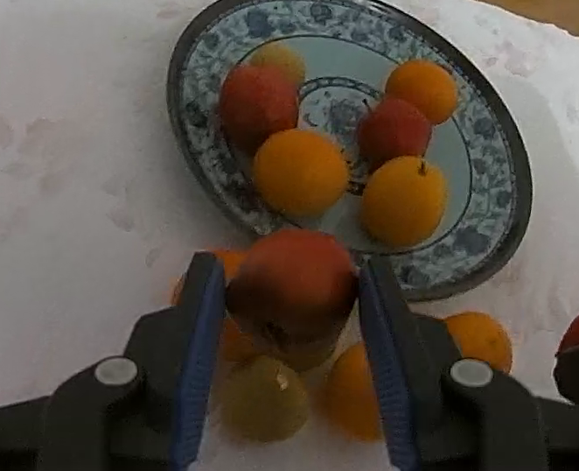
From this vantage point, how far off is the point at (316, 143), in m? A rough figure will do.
0.19
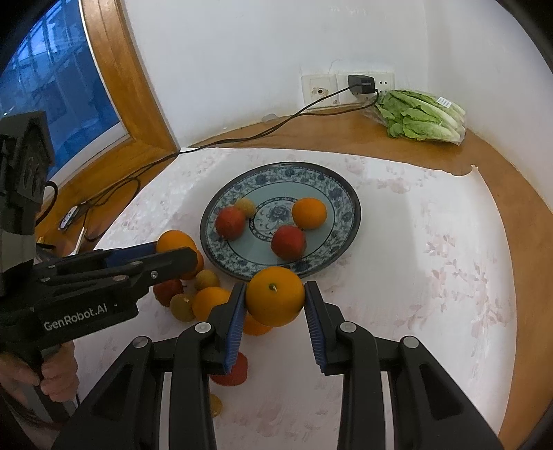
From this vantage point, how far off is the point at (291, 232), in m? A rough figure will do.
0.18
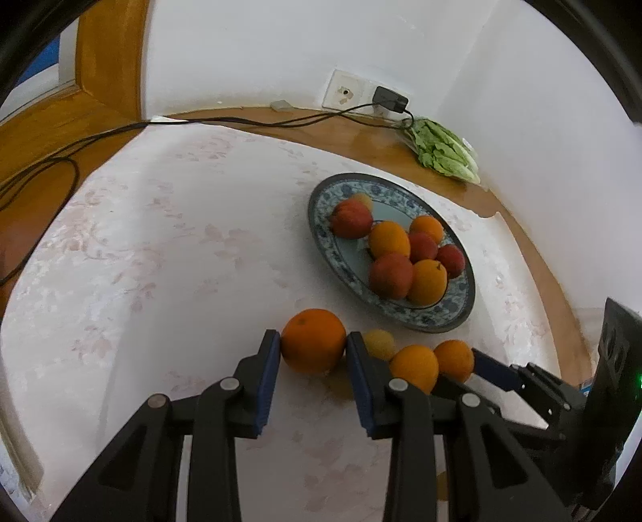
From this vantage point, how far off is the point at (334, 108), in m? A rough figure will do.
0.42
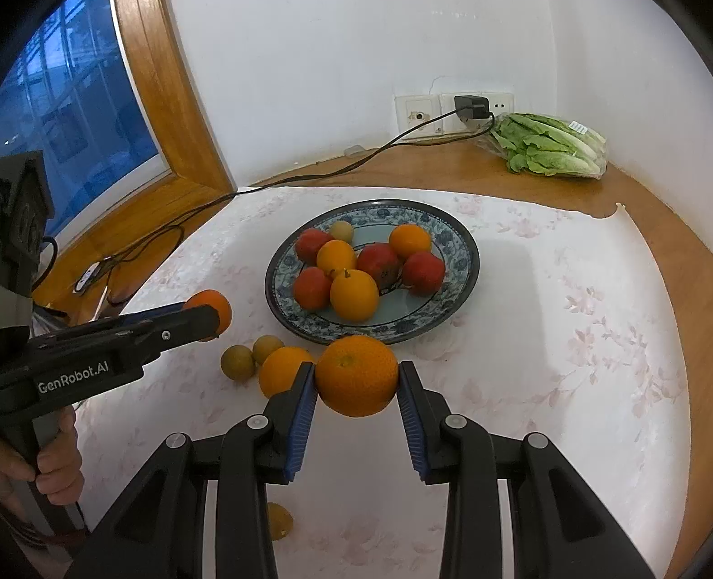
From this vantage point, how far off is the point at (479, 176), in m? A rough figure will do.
0.34
